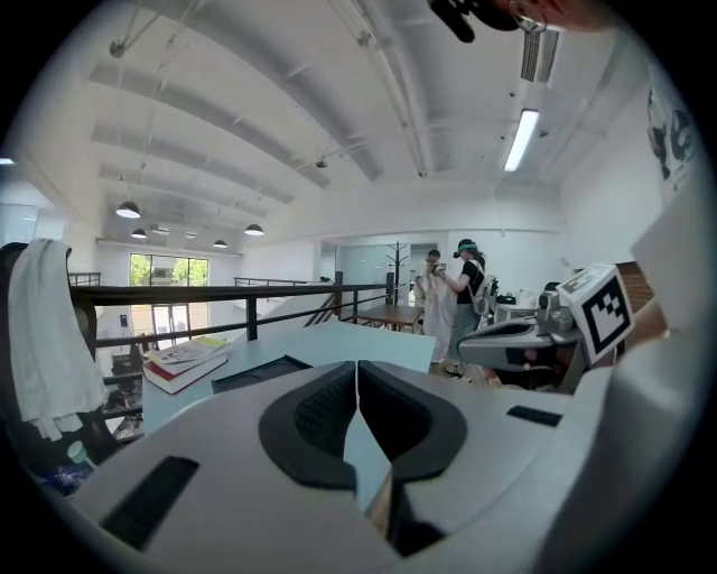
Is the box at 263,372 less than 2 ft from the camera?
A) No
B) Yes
B)
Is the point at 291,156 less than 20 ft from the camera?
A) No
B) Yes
B)
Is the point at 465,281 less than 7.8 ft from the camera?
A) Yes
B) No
A)
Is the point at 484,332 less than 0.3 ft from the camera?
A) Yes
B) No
B)
